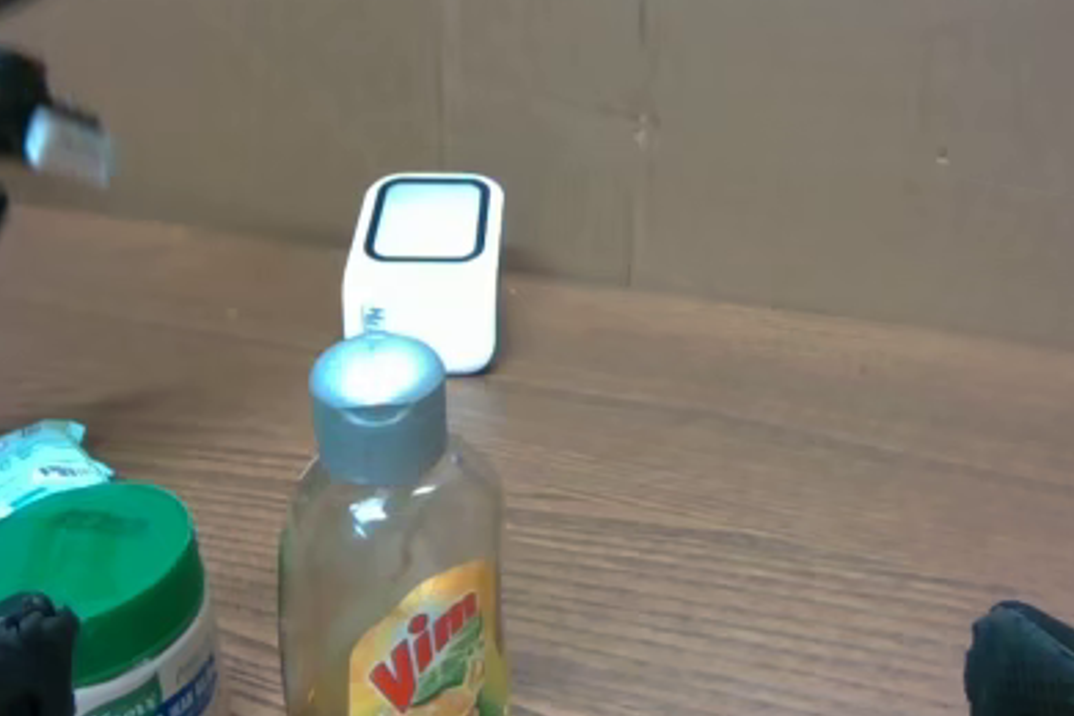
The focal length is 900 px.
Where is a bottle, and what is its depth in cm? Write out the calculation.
Position in the image: (395, 651)
Endpoints: (280, 580), (497, 571)
Span in pixels = √((497 - 280)² + (580 - 571)²) = 217 px
Real span ≈ 5.3 cm
Distance from the camera = focal length · real span / span in pixels = 900 · 5.3 / 217 = 22.0 cm
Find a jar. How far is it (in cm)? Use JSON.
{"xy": [95, 549], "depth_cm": 26.2}
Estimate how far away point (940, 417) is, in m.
0.49
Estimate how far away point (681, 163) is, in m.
0.61
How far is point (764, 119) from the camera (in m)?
0.58
